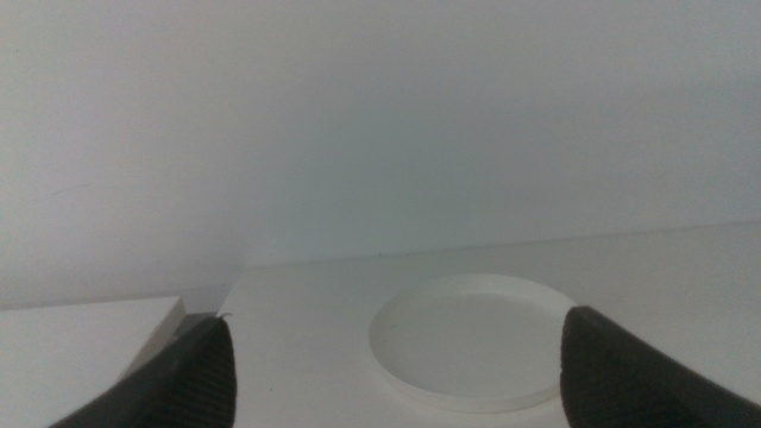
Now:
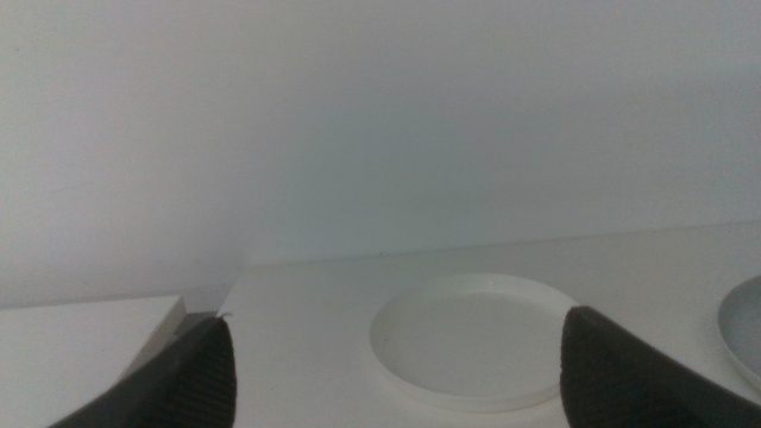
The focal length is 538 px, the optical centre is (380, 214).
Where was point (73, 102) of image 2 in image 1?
[72, 103]
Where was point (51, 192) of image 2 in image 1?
[51, 192]
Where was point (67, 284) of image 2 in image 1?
[66, 285]
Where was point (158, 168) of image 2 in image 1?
[158, 168]
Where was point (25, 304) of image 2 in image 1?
[25, 306]
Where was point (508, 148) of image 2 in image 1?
[508, 148]
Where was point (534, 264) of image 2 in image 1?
[534, 264]
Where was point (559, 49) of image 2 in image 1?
[559, 49]
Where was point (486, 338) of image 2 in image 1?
[486, 338]
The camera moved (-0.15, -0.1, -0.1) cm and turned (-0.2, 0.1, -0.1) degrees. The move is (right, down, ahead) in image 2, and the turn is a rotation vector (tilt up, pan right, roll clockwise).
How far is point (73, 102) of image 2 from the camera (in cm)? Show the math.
In image 1: (72, 103)
Lens distortion: small
Without the rotation = (72, 103) rotated by (0.2, -0.1, 0.1) degrees = (71, 100)
Shift in x = 71 - 73 = -2 px, too small to triangulate
Depth ~ 59.1 cm
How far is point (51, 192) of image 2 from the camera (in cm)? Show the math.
In image 1: (51, 192)
Lens distortion: small
Without the rotation = (51, 192) rotated by (0.2, -0.1, 0.1) degrees = (50, 190)
Shift in y = 190 - 192 = -2 px, too small to triangulate
Depth ~ 62.7 cm
